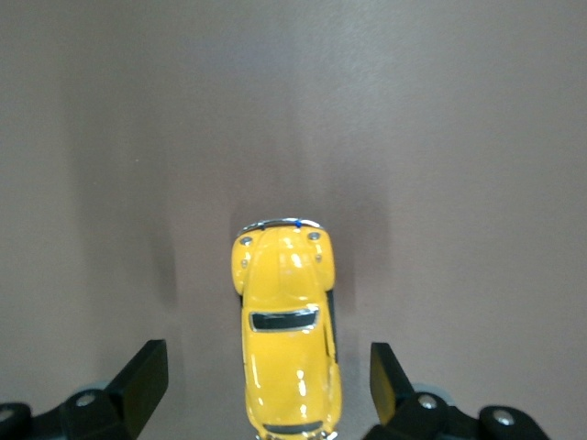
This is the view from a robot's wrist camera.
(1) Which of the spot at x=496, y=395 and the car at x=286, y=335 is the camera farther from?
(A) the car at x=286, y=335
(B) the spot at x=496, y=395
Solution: B
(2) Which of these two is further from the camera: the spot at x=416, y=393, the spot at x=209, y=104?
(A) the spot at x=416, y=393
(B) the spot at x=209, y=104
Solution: B
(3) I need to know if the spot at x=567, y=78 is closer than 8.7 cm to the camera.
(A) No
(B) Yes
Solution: A
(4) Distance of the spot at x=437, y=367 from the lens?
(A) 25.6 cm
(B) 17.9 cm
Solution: B
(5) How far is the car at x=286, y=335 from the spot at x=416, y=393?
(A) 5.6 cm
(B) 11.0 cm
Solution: A
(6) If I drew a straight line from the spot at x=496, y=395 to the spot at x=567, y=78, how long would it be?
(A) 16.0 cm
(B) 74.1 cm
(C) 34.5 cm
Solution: A
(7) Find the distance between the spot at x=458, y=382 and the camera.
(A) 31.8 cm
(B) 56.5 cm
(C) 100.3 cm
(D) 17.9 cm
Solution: D
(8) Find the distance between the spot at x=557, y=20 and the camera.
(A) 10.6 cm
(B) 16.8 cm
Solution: B
